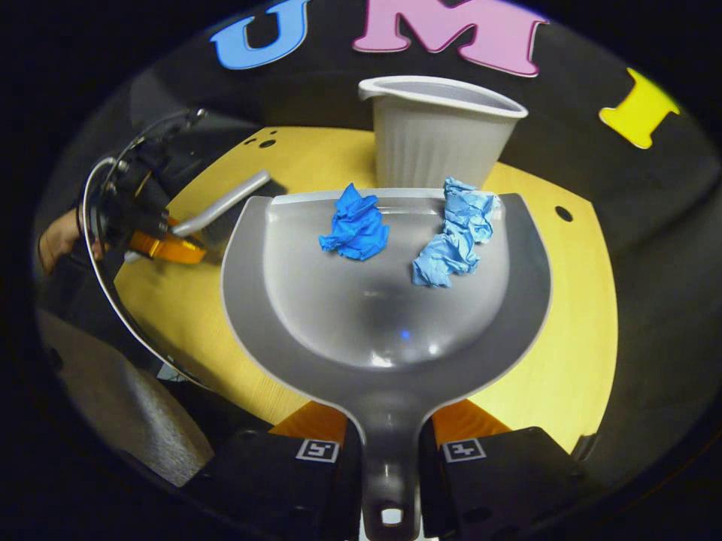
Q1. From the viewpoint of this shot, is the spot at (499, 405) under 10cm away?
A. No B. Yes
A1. A.

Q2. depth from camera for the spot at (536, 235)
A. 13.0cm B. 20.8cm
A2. A.

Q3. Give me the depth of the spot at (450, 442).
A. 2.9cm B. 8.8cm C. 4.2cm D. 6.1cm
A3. D.

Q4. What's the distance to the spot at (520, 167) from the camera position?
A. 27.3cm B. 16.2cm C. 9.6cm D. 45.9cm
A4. D.

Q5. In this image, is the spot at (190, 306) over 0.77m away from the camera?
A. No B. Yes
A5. A.

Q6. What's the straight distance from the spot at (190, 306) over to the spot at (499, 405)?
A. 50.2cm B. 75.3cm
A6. A.

